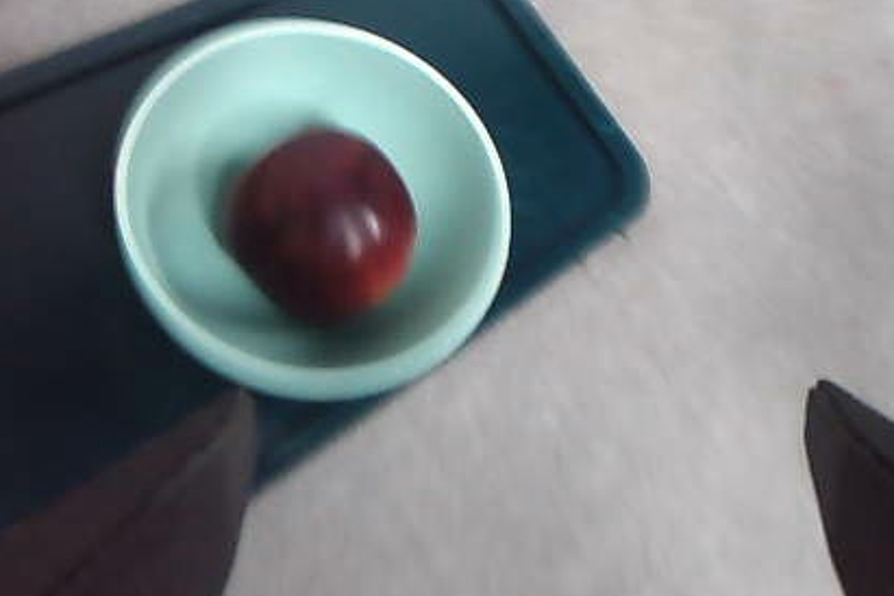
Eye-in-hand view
[INFO] the bowl span across: 5 in
[INFO] breadth of the red apple: 2 in
[INFO] camera range to the bowl: 13 in
